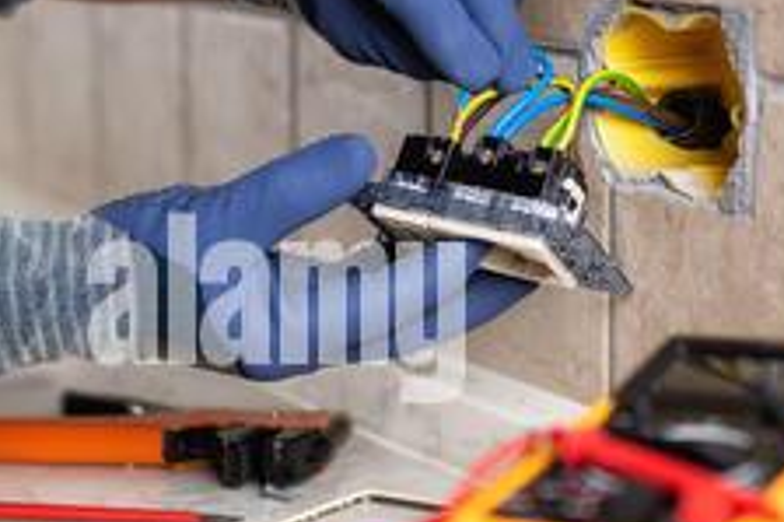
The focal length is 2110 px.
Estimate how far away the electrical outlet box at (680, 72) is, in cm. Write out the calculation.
Endpoints: (681, 1), (681, 201)
True size ≈ 9.5 cm
Size in the image = 201 − 1 = 200 px
Distance from the camera = focal length × true size / size in the image = 2110 × 9.5 / 200 = 100.2 cm
